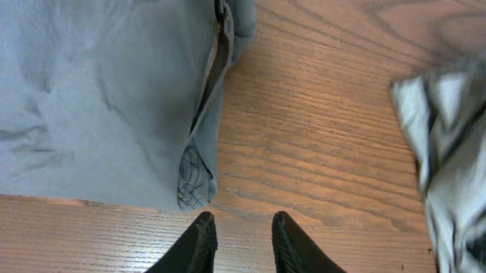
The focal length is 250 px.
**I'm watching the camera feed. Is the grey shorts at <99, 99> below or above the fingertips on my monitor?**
Above.

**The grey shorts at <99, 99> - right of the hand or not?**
No.

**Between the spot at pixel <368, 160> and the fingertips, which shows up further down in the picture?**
The fingertips.

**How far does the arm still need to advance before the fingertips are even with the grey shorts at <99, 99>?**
8 cm.

